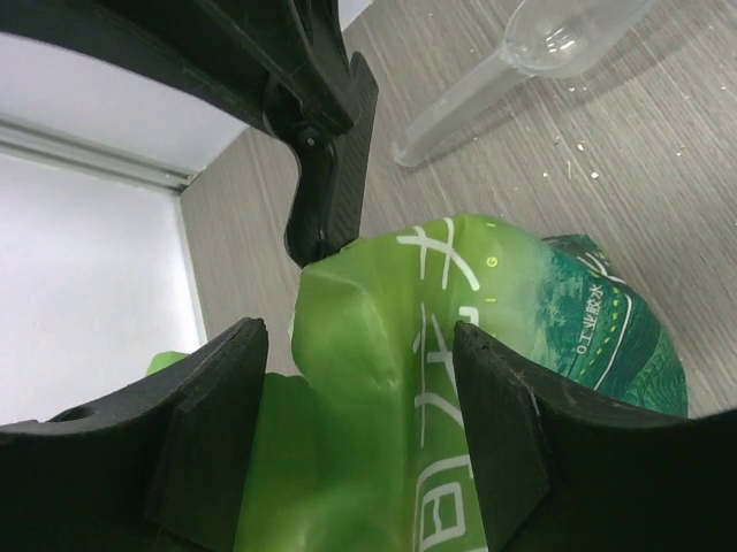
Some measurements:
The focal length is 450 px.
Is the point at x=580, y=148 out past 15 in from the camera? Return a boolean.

false

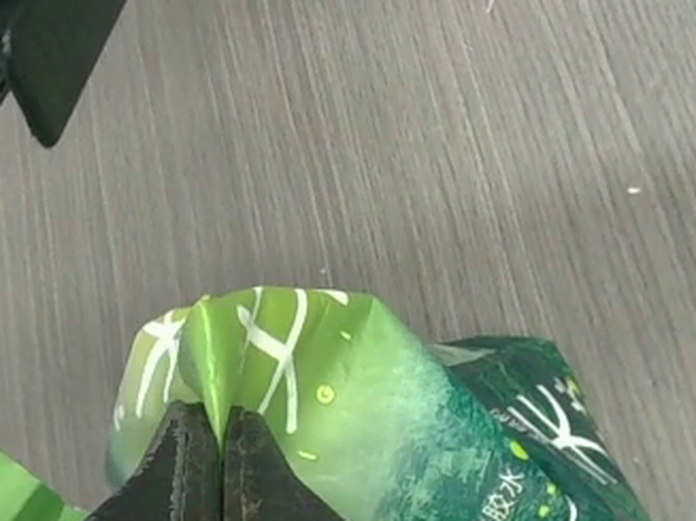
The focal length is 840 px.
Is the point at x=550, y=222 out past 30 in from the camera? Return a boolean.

false

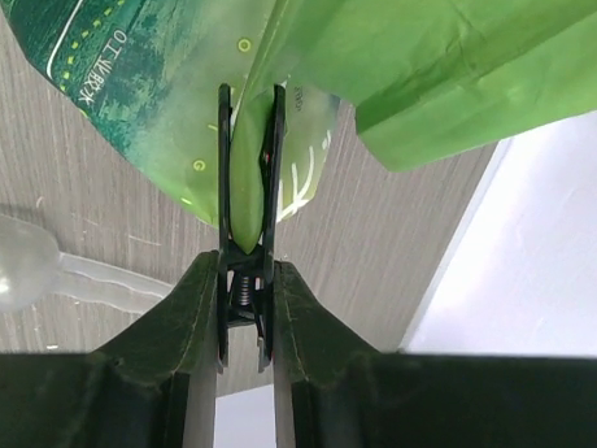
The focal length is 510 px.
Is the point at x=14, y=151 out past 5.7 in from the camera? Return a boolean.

true

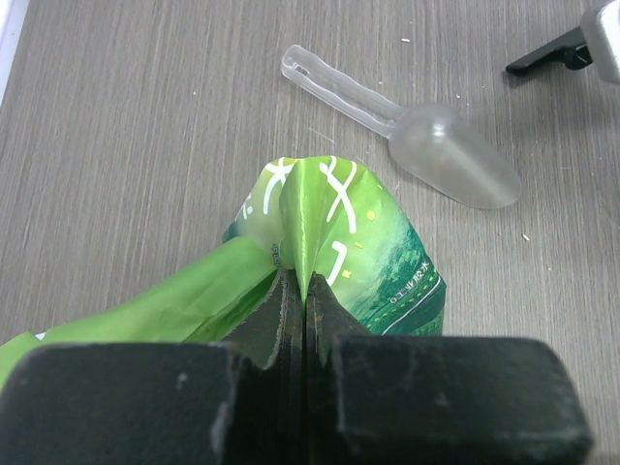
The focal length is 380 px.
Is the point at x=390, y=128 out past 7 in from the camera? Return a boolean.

true

